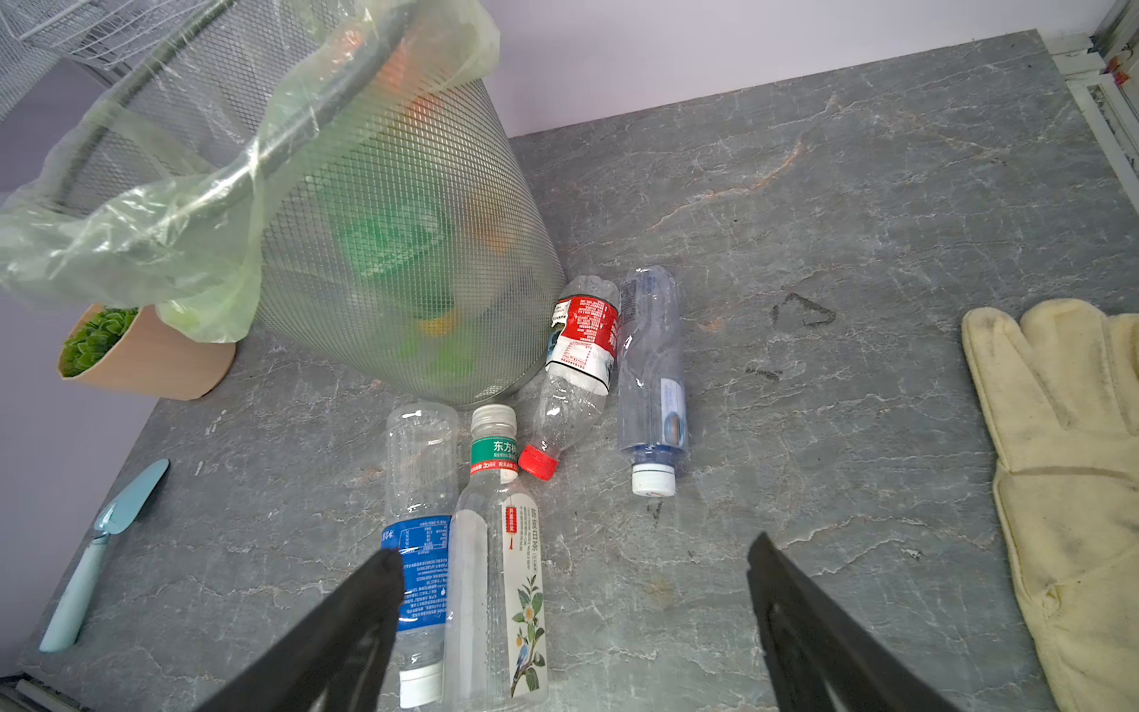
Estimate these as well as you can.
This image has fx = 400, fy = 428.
**To tow the green plant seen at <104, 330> further from the centre of the photo, which side of it should the rope be tied to, right or left?**
Left.

**Would pulling the blue-labelled bottle seen at <650, 359> toward the green plant mean dragging it to the left in the image?**
Yes.

**By the rule that equal-sized things look smaller with distance, which of two equal-sized objects at these positions would seem smallest, the blue-labelled bottle seen at <650, 359> or the green plant?**
The green plant.

